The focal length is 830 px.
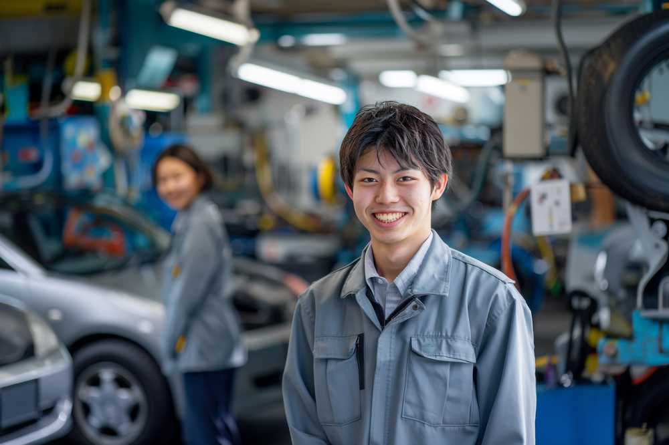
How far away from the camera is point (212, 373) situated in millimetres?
4043

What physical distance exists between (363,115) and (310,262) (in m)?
8.69

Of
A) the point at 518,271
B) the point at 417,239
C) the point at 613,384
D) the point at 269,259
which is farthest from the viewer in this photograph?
the point at 269,259

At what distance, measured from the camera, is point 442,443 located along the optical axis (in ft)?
6.25

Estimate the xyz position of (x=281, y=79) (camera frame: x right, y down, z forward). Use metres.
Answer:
(-0.46, -1.26, 7.36)

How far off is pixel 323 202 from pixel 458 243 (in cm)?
429

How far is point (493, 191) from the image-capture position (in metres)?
14.1

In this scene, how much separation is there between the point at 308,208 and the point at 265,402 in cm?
1032

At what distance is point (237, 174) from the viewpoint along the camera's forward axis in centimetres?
1427

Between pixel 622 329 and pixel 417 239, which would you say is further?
pixel 622 329

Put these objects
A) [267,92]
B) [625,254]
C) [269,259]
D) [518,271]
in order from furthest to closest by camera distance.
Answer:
[267,92], [269,259], [518,271], [625,254]

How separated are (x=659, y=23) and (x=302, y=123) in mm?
11615

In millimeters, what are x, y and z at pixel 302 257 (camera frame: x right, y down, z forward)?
(-419, 463, 10953)

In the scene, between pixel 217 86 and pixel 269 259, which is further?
pixel 217 86

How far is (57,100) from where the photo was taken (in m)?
9.22

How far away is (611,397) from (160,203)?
6.46m

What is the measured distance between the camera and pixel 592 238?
10.4 meters

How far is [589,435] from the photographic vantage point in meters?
3.62

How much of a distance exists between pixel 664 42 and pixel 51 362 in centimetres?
334

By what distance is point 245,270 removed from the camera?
6363 mm

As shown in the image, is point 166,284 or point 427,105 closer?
point 166,284

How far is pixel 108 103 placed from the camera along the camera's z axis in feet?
23.4

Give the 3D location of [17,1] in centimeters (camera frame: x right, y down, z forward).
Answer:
(-282, -197, 741)
